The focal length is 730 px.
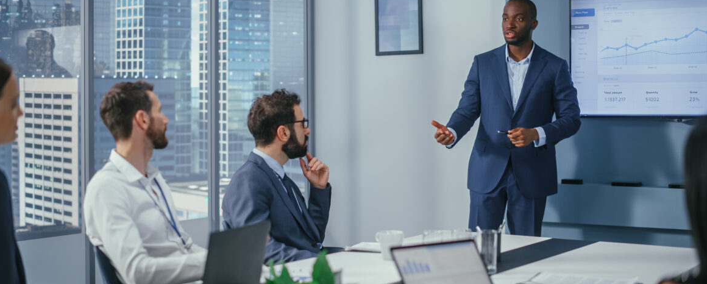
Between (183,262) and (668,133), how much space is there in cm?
319

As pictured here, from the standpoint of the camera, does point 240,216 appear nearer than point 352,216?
Yes

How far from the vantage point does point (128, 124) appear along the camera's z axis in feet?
8.07

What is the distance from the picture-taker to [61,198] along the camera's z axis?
3.88 metres

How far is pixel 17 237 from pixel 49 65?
890 mm

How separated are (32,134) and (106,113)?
1.52 m

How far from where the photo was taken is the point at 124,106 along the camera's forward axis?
247 centimetres

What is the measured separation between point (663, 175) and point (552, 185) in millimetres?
812

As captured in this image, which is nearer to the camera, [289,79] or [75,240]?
[75,240]

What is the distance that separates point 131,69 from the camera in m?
4.21

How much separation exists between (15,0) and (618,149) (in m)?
3.46

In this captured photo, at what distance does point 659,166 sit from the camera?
4.31 m

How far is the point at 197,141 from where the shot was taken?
4704 mm

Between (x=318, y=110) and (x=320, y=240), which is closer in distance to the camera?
(x=320, y=240)

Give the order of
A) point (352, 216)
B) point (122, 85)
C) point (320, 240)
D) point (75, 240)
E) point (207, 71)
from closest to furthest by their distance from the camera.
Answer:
point (122, 85), point (320, 240), point (75, 240), point (207, 71), point (352, 216)

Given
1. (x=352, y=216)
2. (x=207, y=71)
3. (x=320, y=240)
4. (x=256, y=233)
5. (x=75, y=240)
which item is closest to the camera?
(x=256, y=233)

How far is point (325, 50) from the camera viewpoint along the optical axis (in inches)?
225

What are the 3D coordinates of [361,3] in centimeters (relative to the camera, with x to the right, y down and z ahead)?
(6, -105, 554)

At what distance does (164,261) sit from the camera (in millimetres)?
2166

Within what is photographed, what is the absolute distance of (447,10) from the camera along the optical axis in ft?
17.0

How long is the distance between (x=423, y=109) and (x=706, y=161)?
13.8ft

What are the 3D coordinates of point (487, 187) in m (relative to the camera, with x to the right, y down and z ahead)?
(0.74, 0.25, 4.01)

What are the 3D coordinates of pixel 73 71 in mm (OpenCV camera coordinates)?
(-1498, -377, 3909)
